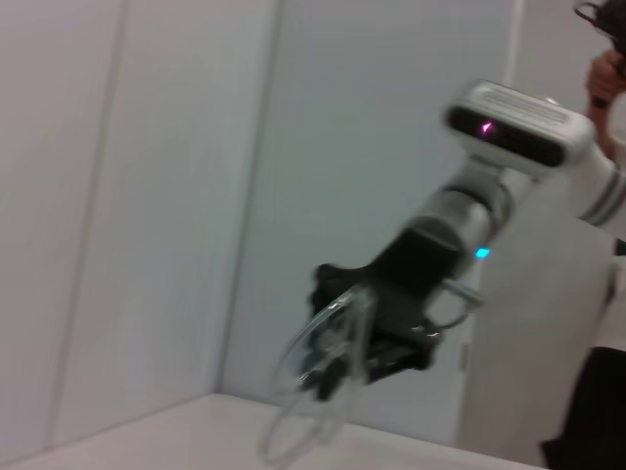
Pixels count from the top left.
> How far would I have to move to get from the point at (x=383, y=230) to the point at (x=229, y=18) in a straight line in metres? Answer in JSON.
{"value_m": 0.396}
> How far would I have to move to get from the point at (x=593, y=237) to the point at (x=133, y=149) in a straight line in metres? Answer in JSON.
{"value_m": 1.472}
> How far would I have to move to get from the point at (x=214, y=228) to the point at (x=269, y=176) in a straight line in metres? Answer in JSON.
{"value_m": 0.136}
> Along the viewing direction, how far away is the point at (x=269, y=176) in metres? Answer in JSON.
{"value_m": 1.004}
